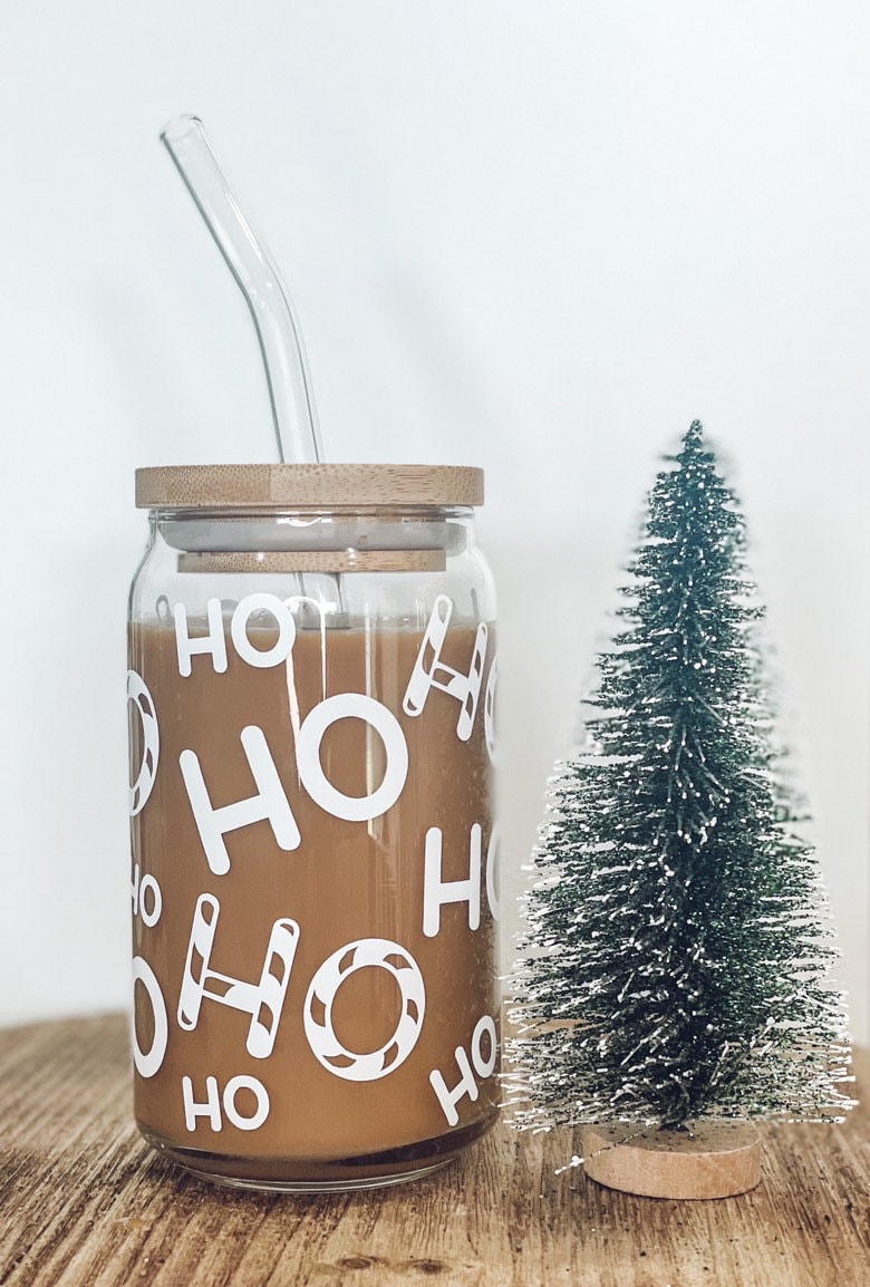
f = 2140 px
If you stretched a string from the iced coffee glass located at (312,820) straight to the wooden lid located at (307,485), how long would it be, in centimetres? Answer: 6.5
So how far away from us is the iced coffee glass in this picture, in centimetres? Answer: 41.6
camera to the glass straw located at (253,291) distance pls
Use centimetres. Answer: 44.7
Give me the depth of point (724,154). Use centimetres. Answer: 53.4
